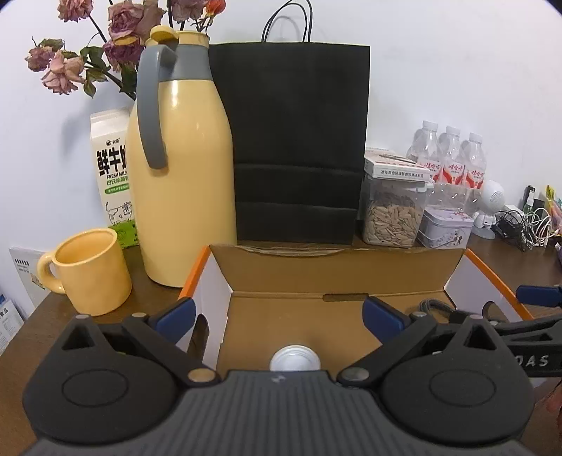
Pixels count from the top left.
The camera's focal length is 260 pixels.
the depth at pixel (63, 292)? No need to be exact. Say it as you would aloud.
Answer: twenty-six centimetres
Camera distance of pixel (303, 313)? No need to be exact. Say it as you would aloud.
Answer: twenty-eight centimetres
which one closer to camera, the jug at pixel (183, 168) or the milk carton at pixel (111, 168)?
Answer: the jug
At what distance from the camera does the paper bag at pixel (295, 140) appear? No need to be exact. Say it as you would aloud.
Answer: thirty-eight centimetres
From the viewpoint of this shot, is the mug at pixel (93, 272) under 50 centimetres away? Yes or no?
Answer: yes
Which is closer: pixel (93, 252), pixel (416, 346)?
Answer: pixel (416, 346)
